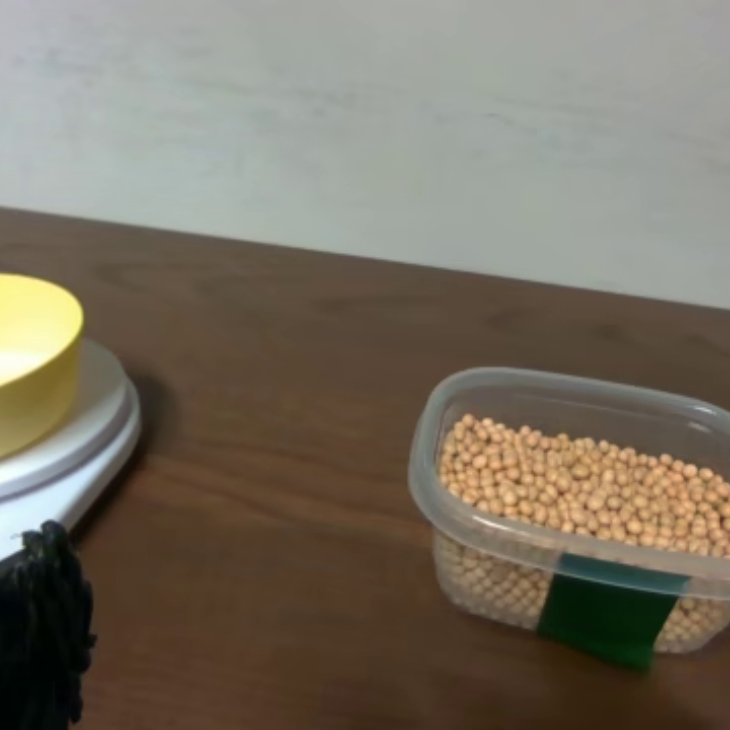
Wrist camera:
[request] What planar nudge makes the fingers point straight at the green label at (607, 613) in centimetres?
[reply] right: 8 cm and down: 13 cm
[request] Please estimate how far the green label at (607, 613) lies ahead of the gripper tips along its pointing axis. In centimetres, please.
[reply] 12 cm
